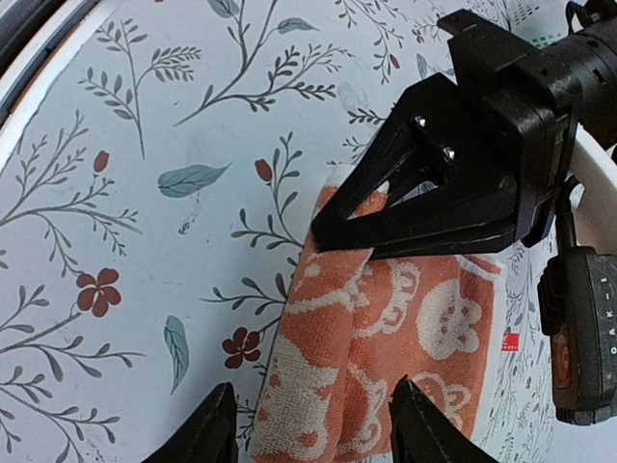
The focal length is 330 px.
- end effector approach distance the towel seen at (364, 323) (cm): 5
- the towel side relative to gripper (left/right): right
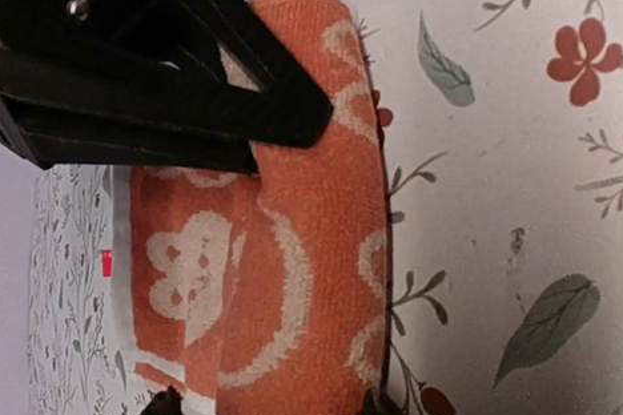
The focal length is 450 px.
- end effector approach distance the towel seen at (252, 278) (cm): 2
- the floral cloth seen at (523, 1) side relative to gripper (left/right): right
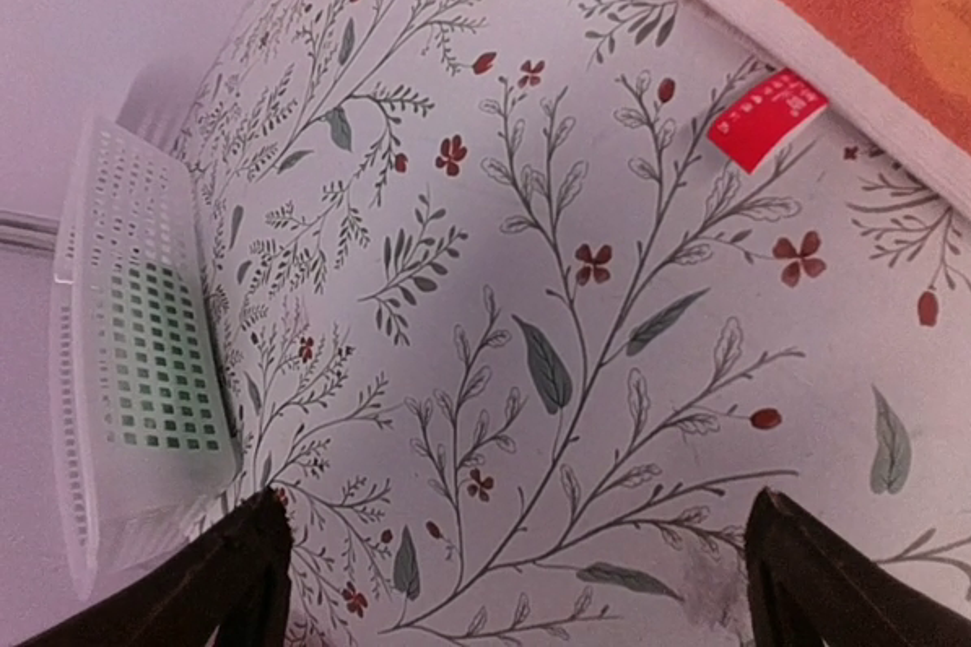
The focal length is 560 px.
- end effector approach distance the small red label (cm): 6
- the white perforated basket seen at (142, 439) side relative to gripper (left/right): left
